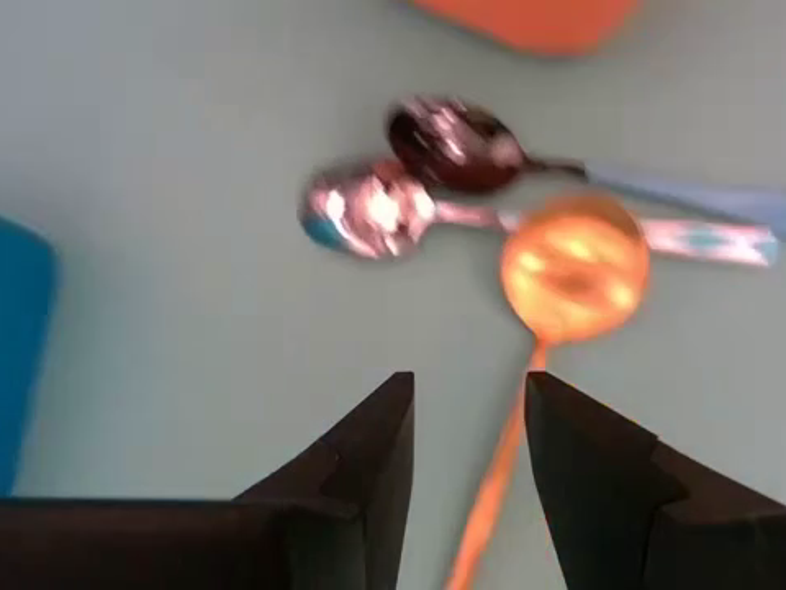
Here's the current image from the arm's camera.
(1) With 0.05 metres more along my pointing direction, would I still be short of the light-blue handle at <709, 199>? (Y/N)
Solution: Y.
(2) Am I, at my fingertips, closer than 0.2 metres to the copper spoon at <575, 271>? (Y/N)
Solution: Y.
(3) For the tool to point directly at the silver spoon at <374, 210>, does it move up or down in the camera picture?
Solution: Up.
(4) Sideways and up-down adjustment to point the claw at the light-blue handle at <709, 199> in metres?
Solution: Right by 0.102 metres, up by 0.023 metres.
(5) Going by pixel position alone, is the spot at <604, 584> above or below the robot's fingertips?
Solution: Below.
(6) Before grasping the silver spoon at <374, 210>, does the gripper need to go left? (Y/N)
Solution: Y.
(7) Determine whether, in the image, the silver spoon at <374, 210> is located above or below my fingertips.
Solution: Above.
